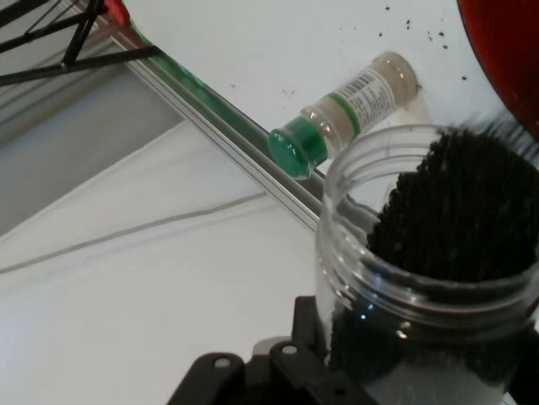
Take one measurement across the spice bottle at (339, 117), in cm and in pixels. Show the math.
Real size ≈ 11.0 cm
Edges: (278, 162), (410, 68)
Size in pixels = √((410 - 278)² + (162 - 68)²) = 162 px
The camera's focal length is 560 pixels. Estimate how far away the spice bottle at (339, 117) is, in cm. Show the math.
Distance = focal length · real size / size in pixels = 560 · 11.0 / 162 = 38.0 cm
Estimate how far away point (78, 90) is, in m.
1.167
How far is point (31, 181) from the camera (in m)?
1.024
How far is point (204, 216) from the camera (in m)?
0.899
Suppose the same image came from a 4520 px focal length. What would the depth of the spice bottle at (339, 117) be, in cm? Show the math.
Distance = focal length · real size / size in pixels = 4520 · 11.0 / 162 = 306.9 cm
